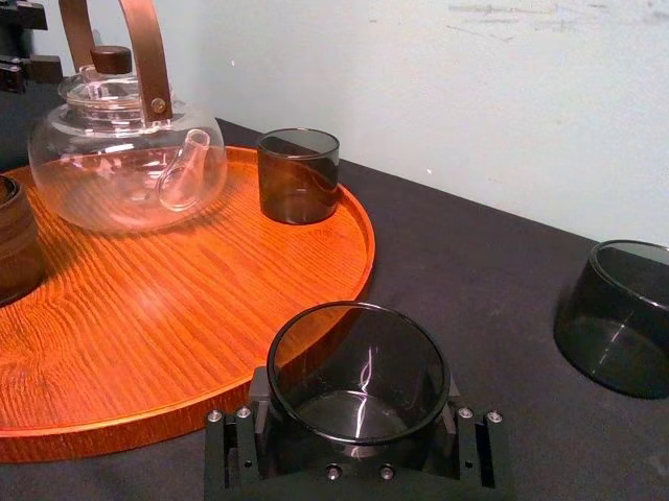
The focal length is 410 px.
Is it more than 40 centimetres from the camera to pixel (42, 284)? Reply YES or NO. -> NO.
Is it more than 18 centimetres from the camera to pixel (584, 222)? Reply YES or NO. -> YES.
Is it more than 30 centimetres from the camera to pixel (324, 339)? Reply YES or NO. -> NO.
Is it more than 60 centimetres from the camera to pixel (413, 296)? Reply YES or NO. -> NO.
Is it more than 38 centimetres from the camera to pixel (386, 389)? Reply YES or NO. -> NO.
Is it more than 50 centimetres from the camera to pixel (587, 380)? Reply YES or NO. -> NO.
